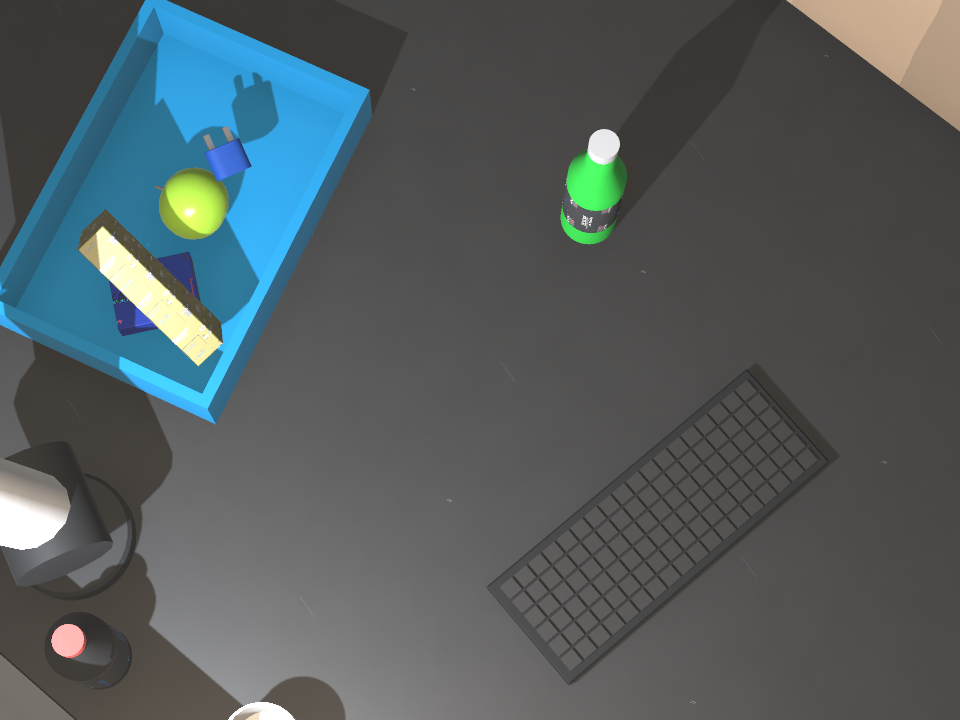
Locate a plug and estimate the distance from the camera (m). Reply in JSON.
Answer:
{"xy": [226, 156], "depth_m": 2.049}

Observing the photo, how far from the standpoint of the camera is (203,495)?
2.047m

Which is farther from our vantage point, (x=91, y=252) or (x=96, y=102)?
(x=96, y=102)

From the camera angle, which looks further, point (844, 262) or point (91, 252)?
point (844, 262)

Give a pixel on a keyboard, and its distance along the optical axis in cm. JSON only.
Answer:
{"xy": [657, 526], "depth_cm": 203.2}

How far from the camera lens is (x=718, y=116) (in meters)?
2.155

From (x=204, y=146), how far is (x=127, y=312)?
209mm

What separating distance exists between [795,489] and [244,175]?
26.61 inches

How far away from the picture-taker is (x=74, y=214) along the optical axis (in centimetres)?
211.5

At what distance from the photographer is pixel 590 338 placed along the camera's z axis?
2093 millimetres

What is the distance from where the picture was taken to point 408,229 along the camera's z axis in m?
2.119

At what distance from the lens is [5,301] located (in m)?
2.049

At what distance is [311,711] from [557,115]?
692mm

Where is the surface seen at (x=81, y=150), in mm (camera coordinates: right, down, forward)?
(-419, -220, 2073)

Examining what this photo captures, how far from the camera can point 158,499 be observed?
6.711 ft

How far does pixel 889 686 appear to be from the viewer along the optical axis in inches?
79.13

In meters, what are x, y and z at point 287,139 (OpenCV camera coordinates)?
(-0.209, -0.239, 2.139)

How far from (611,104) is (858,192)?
0.285m
